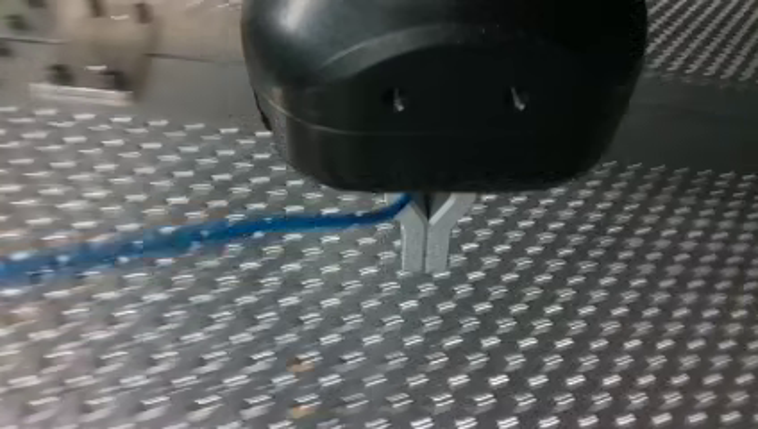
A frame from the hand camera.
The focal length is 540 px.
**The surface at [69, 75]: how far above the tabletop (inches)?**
roughly 0 in

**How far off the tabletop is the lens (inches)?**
roughly 9 in

